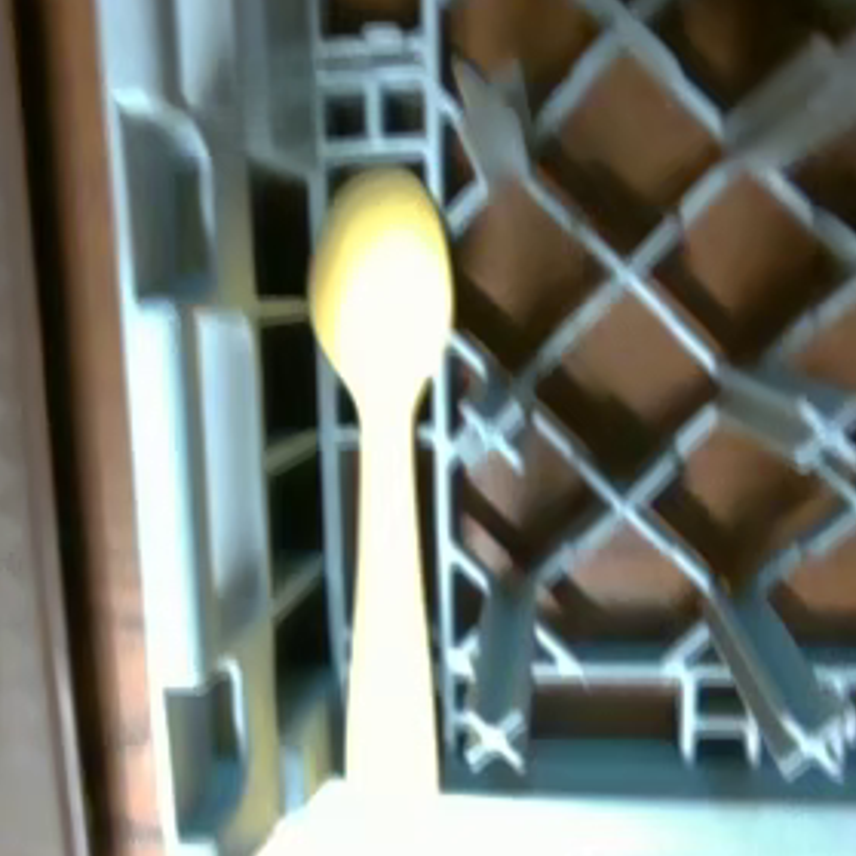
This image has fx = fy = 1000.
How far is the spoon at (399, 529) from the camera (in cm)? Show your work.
Physical size ~ 15.0 cm
Edges: (370, 173), (421, 794)
Size in the image = sqrt((421 - 370)**2 + (794 - 173)**2) = 623 px
Depth = focal length * physical size / size in the image = 1000 * 15.0 / 623 = 24.1 cm
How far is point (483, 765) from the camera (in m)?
0.256
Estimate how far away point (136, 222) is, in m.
0.159
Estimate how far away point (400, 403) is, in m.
0.234
